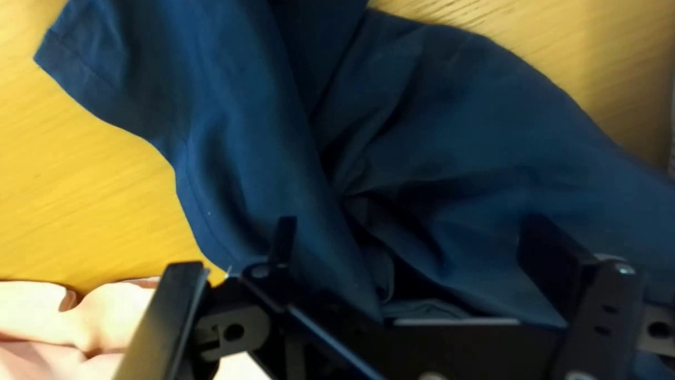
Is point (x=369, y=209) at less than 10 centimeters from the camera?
no
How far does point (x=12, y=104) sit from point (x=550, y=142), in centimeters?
Roughly 26.5 centimeters.
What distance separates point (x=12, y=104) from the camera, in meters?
About 0.213 meters from the camera.
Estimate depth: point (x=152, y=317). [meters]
Approximately 0.094 meters.
